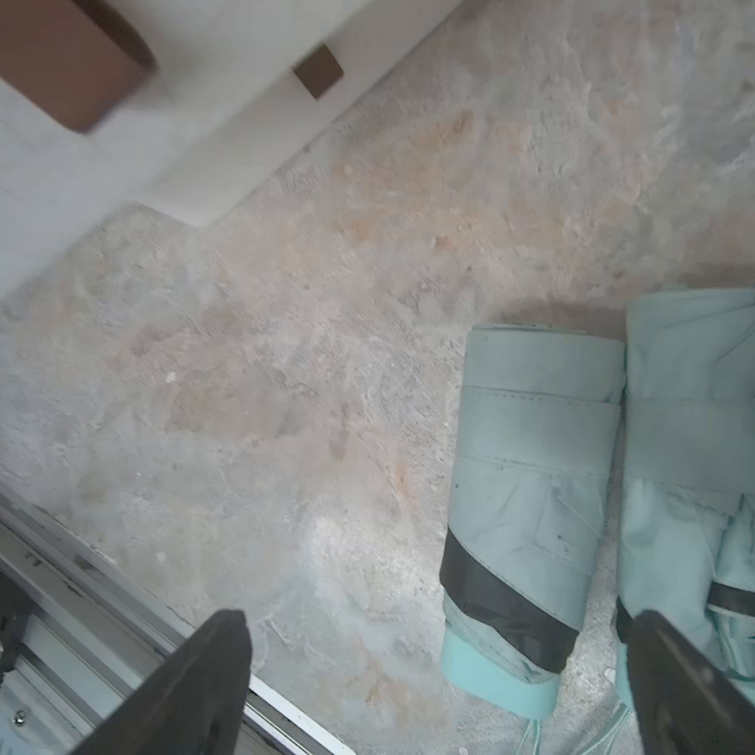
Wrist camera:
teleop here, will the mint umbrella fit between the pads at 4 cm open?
Nope
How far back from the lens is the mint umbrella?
20.5 cm
